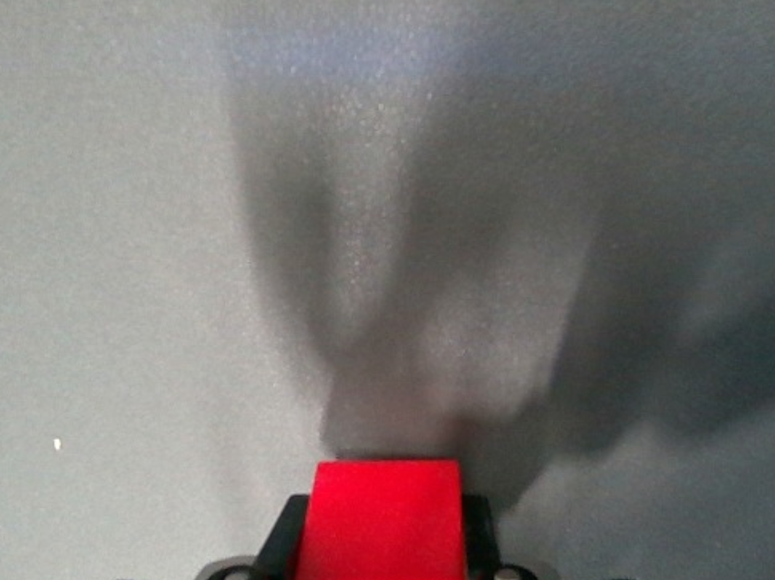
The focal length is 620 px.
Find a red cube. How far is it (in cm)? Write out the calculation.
Location: (384, 544)
Edges: (296, 569), (467, 569)
Span in the image = 467 - 296 = 171 px
True span ≈ 3.5 cm
Depth = focal length × true span / span in the image = 620 × 3.5 / 171 = 12.7 cm
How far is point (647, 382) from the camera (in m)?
0.131
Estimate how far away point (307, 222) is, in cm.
12.1
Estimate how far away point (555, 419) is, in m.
0.140
